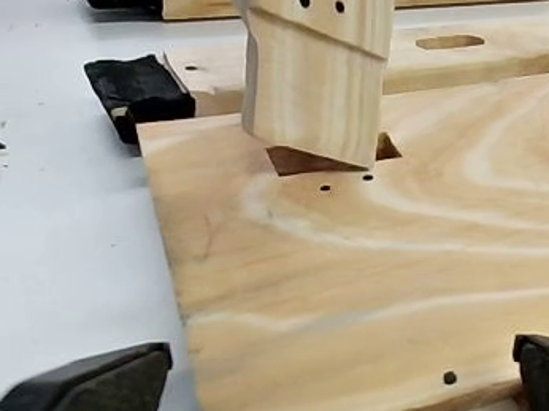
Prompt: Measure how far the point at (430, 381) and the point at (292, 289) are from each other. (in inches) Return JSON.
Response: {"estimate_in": 1.5}

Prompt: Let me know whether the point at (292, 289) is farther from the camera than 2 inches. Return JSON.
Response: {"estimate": true}

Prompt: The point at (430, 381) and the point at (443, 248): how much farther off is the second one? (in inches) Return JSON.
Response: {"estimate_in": 1.1}

